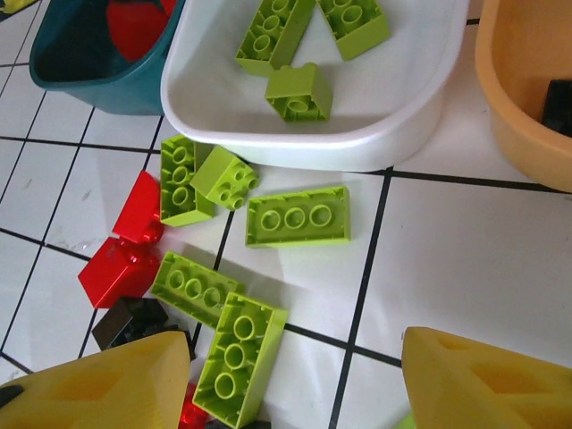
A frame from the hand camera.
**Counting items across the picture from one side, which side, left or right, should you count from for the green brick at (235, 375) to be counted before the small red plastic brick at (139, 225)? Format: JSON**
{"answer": "right"}

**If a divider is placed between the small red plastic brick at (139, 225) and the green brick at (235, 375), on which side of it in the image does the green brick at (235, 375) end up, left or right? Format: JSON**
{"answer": "right"}

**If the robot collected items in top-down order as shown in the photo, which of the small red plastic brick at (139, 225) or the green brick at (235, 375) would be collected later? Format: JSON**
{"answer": "the green brick"}

